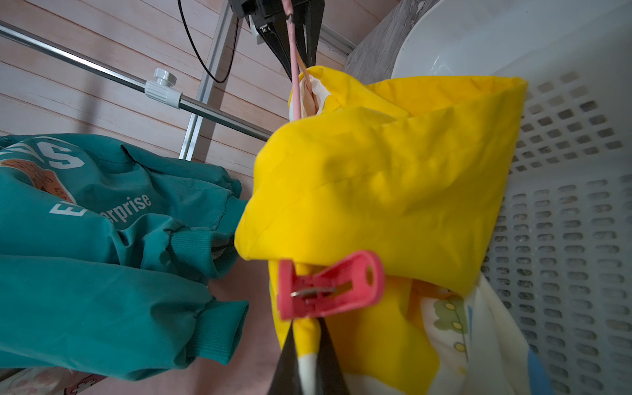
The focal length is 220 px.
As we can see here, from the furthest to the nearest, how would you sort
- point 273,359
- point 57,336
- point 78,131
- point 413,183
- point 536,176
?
point 78,131
point 273,359
point 536,176
point 57,336
point 413,183

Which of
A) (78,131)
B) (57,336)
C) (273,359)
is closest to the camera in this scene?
(57,336)

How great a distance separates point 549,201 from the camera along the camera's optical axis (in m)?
0.194

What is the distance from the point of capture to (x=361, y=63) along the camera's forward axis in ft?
2.011

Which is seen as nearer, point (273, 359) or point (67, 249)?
point (67, 249)

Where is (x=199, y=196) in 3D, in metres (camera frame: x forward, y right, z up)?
(0.437, -0.220, 0.010)

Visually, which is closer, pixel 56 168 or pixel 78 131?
pixel 56 168

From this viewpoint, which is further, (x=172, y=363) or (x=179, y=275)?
(x=179, y=275)

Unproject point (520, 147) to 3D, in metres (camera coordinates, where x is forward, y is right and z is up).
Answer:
(0.186, 0.177, 0.043)

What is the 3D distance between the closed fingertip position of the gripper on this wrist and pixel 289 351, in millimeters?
22

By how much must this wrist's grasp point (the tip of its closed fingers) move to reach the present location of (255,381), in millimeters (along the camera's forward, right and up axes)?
(181, -68, -160)

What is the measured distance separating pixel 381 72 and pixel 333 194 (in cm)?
51.7

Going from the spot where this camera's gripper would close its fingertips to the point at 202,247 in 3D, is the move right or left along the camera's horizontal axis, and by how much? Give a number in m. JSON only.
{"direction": "left", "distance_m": 0.107}

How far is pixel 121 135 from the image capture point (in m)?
0.577

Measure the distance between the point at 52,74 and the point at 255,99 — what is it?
1.526ft

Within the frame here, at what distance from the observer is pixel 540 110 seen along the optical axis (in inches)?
6.17

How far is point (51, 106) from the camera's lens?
1.722ft

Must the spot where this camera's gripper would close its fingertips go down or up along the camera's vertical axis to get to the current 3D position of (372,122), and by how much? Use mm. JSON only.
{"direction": "up", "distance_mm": 86}

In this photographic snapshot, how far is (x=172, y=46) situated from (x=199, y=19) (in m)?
0.103

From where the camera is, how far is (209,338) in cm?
18.4

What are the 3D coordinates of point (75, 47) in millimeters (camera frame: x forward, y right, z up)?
(531, -565, 349)

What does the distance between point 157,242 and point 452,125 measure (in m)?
0.252

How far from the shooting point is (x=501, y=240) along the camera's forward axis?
0.220 meters

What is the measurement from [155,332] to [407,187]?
7.57 inches

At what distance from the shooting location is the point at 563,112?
15.3 centimetres

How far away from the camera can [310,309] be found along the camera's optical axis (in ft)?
0.254

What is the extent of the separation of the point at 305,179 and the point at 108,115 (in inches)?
28.61
